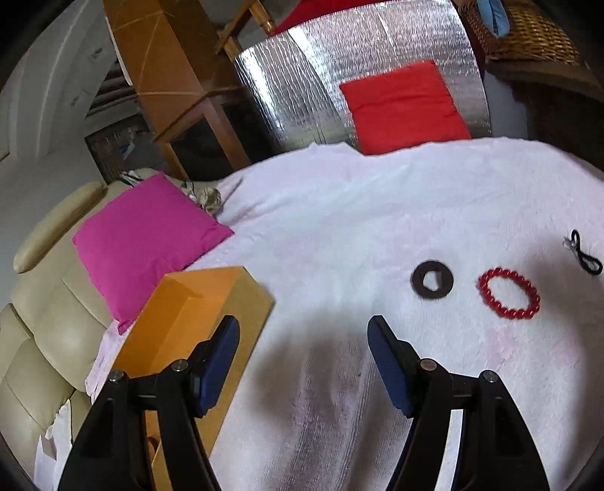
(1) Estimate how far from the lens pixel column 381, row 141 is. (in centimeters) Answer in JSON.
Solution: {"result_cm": 65.5}
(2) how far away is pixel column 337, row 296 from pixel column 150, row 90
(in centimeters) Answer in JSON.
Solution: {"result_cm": 123.3}
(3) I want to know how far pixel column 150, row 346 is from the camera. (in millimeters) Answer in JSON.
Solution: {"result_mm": 293}
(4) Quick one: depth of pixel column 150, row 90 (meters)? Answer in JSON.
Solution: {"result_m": 0.707}
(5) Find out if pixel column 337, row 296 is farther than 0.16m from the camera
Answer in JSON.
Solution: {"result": true}
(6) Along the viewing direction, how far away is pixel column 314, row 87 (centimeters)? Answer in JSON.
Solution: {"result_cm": 78.1}
